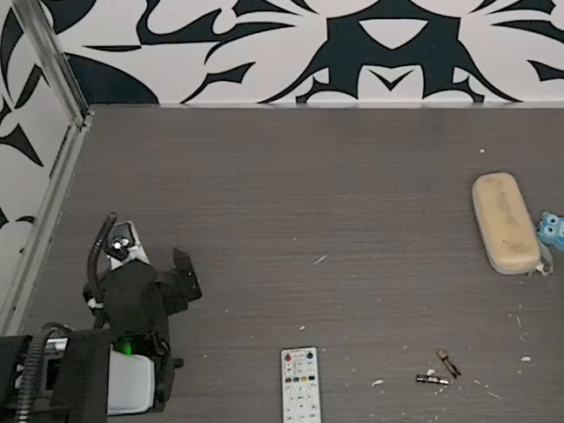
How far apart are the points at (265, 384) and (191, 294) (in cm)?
15.8
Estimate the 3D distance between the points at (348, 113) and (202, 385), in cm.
57.0
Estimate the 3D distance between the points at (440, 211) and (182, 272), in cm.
42.2
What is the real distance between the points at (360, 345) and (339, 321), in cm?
5.2
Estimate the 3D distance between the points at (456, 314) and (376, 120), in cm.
42.6
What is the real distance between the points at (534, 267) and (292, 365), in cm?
38.4
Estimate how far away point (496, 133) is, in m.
1.255
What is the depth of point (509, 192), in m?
1.058
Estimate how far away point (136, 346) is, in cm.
74.5
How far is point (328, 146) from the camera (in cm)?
121.8
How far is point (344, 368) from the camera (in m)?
0.914
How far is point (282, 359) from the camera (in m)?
0.904
